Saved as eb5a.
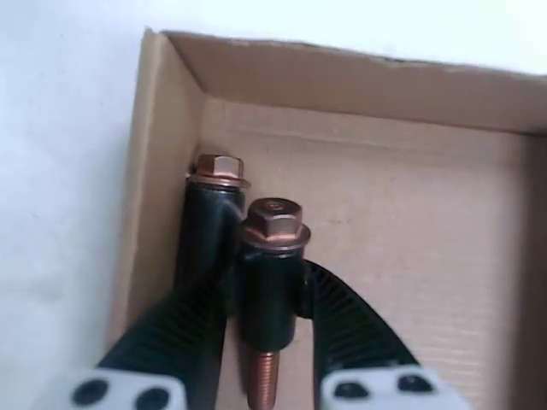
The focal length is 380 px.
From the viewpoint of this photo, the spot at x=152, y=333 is 9.2cm away.
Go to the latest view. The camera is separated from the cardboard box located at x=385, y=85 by 10.6cm.
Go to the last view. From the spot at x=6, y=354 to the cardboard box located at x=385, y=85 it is 15.4cm.
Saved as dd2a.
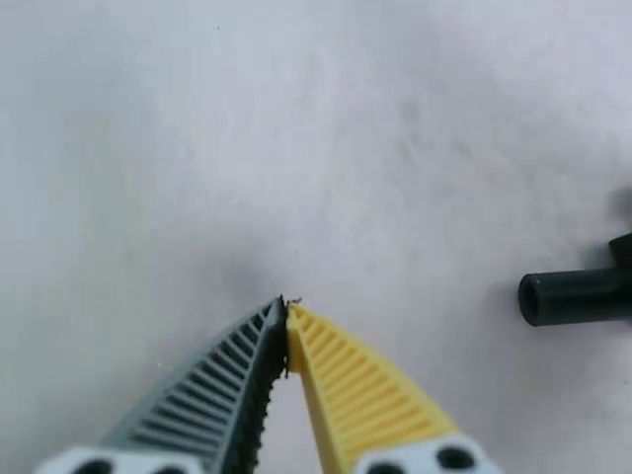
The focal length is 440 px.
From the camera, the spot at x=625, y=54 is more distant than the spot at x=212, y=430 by 11.4cm.
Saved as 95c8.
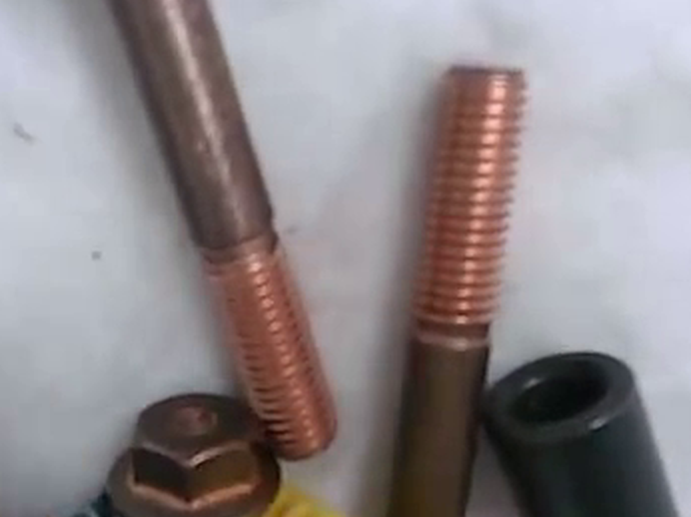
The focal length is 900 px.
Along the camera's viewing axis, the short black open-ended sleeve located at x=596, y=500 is 12.2cm out.
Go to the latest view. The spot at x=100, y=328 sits 12.2cm from the camera.
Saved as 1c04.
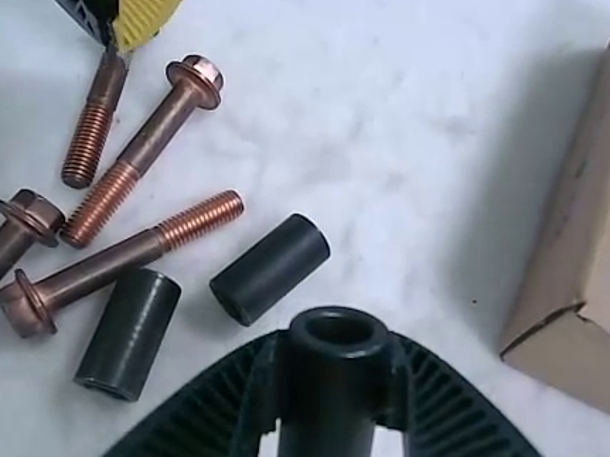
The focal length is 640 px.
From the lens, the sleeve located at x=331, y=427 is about 12.1cm away.
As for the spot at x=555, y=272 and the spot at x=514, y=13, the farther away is the spot at x=514, y=13.
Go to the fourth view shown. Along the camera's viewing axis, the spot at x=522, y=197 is 22.6cm out.
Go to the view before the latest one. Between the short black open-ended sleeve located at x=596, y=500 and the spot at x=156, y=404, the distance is 6.1cm.
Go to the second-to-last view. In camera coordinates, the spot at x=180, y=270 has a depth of 12.1cm.
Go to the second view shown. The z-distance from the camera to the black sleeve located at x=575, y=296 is 15.3cm.
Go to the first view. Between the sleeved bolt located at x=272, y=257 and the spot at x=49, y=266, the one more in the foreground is the sleeved bolt located at x=272, y=257.
